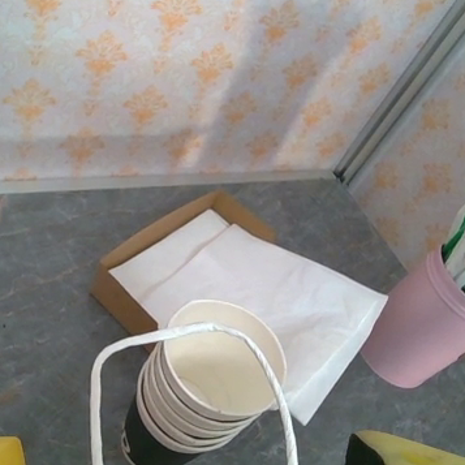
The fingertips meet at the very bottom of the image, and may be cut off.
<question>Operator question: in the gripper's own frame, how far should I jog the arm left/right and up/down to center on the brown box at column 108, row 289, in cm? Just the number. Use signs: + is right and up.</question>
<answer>-7.6, -17.5</answer>
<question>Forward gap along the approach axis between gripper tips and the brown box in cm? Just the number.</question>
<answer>39.5</answer>
